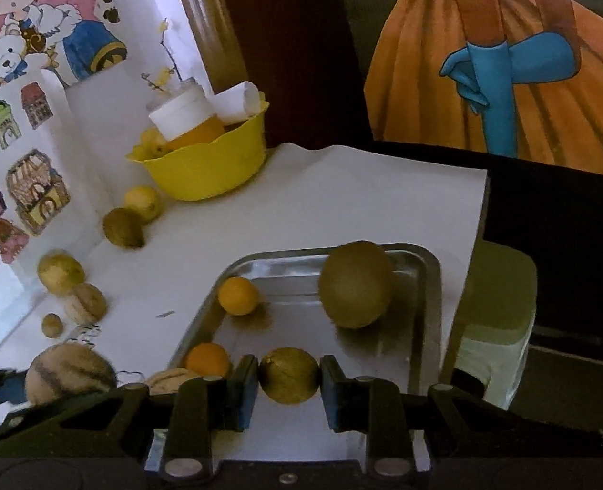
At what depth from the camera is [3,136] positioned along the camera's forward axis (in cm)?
32.1

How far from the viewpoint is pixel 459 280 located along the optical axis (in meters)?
0.285

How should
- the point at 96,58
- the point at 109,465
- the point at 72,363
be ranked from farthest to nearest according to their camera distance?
1. the point at 96,58
2. the point at 72,363
3. the point at 109,465

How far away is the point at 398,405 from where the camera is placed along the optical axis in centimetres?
7.7

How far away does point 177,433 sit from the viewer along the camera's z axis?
0.207 ft

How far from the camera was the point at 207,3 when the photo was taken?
0.436m

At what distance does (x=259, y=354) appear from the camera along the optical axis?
0.268m

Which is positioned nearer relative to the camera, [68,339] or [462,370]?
[68,339]

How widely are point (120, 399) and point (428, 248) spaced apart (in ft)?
0.984

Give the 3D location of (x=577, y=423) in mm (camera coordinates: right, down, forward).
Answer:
(719, 431, 616)

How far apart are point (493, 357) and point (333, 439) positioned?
463 mm

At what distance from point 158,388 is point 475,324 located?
1.684ft

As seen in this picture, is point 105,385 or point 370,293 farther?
point 370,293

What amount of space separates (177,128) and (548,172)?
64.9cm

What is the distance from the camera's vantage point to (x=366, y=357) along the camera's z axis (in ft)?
0.788

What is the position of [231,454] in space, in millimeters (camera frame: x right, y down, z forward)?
(-46, 139, 205)

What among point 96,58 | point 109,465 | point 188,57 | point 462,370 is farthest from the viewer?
point 462,370

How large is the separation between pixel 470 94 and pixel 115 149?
0.609m

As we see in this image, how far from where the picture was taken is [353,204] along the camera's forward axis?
0.406 meters

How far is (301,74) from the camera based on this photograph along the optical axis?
63.5cm

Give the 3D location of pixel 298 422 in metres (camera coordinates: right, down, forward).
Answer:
(-0.002, 0.117, 0.214)

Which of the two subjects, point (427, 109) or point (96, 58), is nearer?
point (96, 58)

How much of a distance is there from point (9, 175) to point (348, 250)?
0.431 meters
